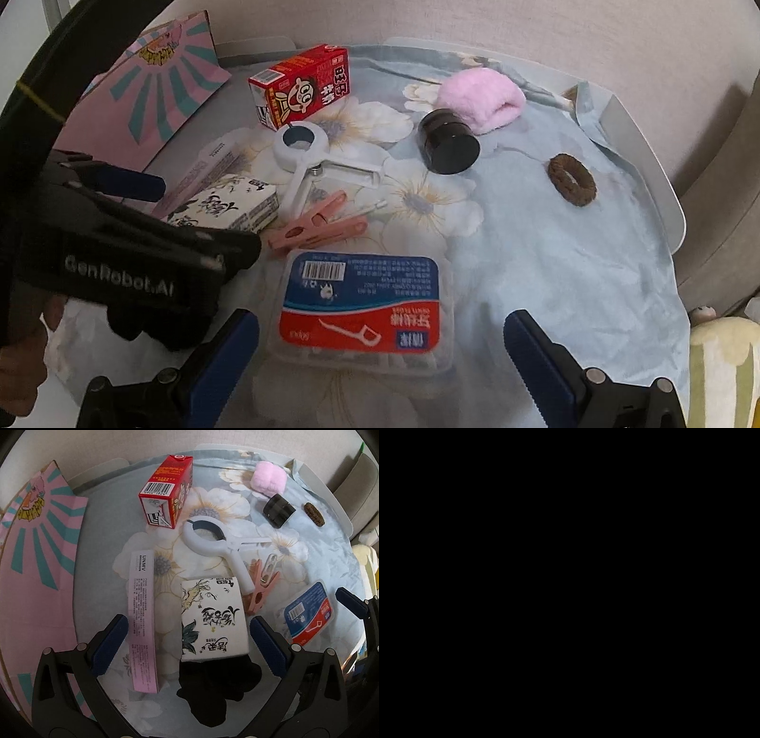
The z-distance from the camera to the red milk carton at column 168, row 492 is 5 inches.
Looking at point column 228, row 501 and point column 282, row 588, the camera sits closer to point column 282, row 588.
Measured from the camera, the long pink box at column 142, row 620 is 5 inches away.
The pink clothespin at column 261, row 589 lies at roughly 5 inches from the camera.
As for point column 242, row 500 and point column 175, row 566, the farther away is point column 242, row 500.
Point column 104, row 552 is at a depth of 6 inches.
The depth of point column 140, row 603 is 5 inches.
